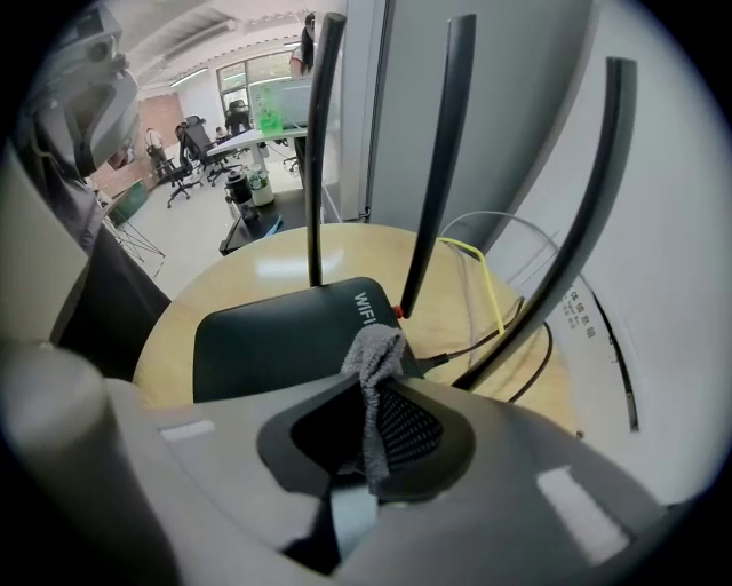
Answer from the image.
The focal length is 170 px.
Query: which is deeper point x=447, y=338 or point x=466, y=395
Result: It's point x=447, y=338.
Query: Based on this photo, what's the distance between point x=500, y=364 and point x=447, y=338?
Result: roughly 11 cm
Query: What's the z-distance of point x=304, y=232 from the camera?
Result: Estimated at 26 cm.
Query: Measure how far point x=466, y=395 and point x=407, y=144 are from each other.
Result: roughly 34 cm
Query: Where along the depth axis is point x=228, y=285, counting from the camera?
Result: 19 cm, roughly.
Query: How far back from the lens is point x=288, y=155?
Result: It's roughly 233 cm from the lens.
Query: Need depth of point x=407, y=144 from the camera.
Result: The depth is 24 cm.
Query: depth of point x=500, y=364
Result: I'd estimate 7 cm.
